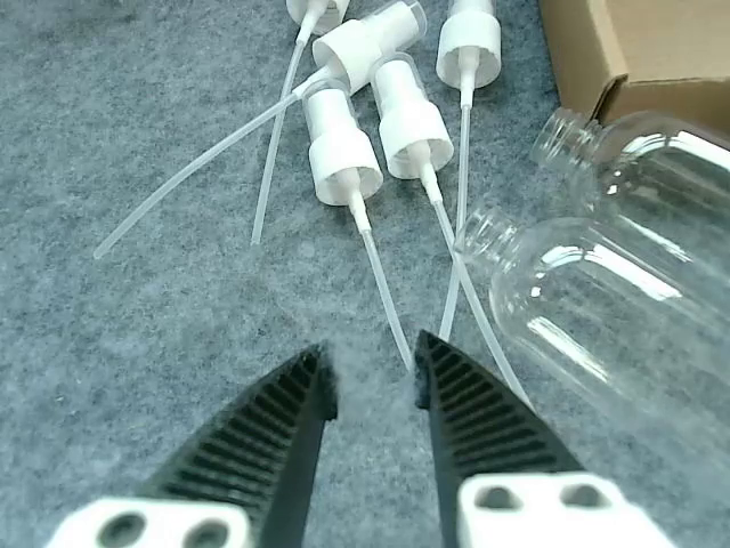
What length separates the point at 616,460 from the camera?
0.470 feet

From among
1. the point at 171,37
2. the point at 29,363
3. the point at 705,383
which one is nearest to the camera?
the point at 705,383

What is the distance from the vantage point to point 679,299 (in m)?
0.154

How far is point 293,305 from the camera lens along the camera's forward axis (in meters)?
0.168

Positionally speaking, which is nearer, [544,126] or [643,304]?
[643,304]

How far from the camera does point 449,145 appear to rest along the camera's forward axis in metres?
0.168

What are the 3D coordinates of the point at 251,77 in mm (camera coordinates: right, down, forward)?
(-43, -75, 198)

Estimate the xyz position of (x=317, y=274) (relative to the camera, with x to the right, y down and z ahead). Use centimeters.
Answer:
(-1.5, 0.1, 17.0)

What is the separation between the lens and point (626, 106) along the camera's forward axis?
0.148m

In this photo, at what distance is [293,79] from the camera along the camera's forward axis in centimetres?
19.6

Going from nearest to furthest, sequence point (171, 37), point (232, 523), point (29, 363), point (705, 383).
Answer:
point (232, 523)
point (705, 383)
point (29, 363)
point (171, 37)

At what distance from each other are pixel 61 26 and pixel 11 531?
0.193 m

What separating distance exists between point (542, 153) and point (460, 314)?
0.063m

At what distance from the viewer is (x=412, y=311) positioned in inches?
6.43

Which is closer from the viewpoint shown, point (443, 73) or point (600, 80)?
point (600, 80)

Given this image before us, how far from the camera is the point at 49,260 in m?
0.183

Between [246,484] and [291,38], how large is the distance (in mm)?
173

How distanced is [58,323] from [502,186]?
0.156 meters

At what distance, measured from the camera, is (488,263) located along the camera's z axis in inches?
6.51

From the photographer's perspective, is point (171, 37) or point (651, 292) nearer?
point (651, 292)

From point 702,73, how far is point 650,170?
3.7 centimetres

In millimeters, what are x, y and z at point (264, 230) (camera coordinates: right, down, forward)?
(-34, -14, 178)

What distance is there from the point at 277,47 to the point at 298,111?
0.031 m
